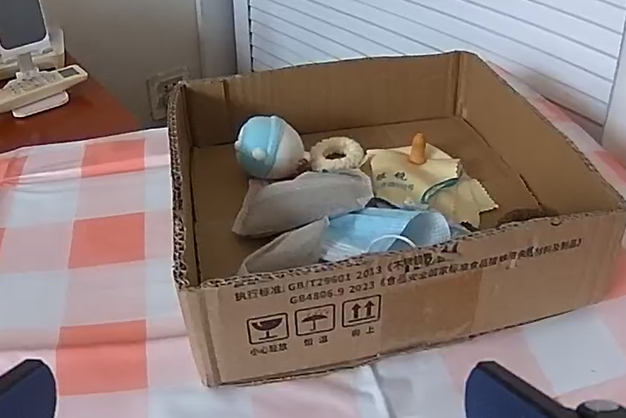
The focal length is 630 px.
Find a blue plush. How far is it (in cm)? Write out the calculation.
Position in the image: (266, 148)
Opposite edges: (239, 162), (297, 133)
Size in the image = √((297 - 239)² + (162 - 133)²) = 65 px
Real size ≈ 4.7 cm
Depth = focal length · real size / size in the image = 630 · 4.7 / 65 = 45.6 cm
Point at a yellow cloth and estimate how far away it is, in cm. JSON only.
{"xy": [424, 178], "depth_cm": 43.6}
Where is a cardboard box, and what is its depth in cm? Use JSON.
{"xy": [403, 309], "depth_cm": 32.2}
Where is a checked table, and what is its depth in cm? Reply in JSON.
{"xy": [115, 318], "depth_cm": 38.5}
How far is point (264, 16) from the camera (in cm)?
104.7
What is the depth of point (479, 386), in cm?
13.0
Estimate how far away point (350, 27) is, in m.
0.865
